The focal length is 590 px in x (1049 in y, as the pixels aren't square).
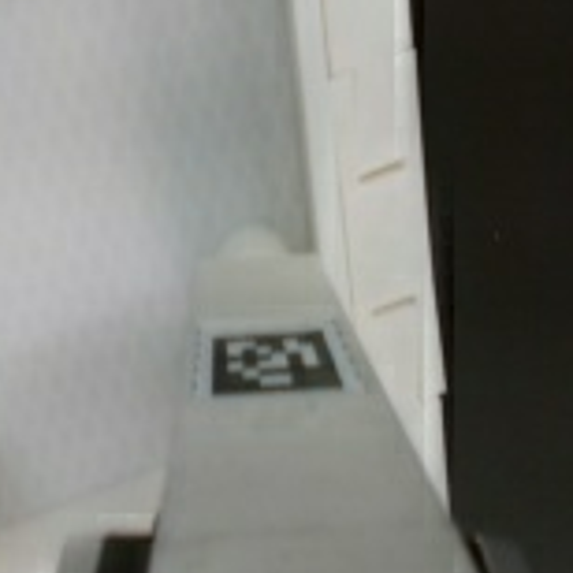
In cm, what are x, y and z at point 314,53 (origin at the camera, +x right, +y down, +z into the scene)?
(0.7, -3.3, 14.9)

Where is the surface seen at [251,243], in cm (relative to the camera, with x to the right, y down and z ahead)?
(-1.1, -0.7, 17.5)

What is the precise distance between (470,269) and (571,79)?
4.3 cm

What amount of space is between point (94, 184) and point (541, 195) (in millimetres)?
136

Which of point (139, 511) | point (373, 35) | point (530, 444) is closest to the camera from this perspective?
point (373, 35)

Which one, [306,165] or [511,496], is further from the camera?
[511,496]

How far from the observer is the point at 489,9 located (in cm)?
17.9

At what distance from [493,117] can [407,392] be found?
0.194 feet

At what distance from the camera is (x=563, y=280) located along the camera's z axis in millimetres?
191

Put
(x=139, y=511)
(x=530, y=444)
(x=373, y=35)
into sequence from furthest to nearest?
(x=530, y=444) → (x=139, y=511) → (x=373, y=35)

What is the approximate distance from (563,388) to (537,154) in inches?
1.73

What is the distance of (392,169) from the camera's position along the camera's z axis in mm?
153

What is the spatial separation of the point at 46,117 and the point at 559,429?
0.556 feet

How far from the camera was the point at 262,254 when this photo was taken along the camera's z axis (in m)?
0.174

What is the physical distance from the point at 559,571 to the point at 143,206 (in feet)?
0.498

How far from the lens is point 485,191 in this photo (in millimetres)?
186

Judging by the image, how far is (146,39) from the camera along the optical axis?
0.168 m

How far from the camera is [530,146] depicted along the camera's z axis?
18.5 centimetres

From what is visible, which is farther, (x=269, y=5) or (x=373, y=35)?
(x=269, y=5)

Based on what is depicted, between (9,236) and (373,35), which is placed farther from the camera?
(9,236)

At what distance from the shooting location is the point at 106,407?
0.588 ft

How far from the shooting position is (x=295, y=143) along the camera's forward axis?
17.5 cm

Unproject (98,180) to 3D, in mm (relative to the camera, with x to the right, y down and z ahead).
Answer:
(-56, -18, 171)
